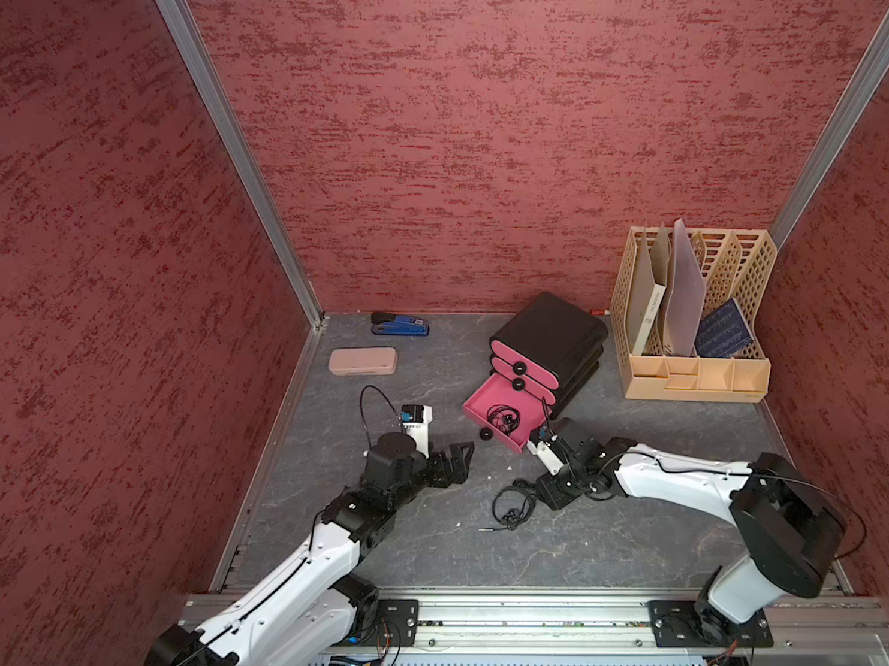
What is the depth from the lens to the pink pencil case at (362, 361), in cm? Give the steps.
Actual size ≈ 17.3 cm
Edges: (328, 361), (396, 361)
Size in the image = 396 - 328 = 68 px
Focal length ≈ 430 px
Distance from the camera = focal length × actual size / size in the image = 430 × 17.3 / 68 = 109.4 cm
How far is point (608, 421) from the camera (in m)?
1.022
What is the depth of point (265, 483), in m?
0.944
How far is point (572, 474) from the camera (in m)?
0.741
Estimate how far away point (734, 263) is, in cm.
103.4
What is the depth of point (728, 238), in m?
1.057
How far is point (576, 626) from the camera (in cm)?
76.8
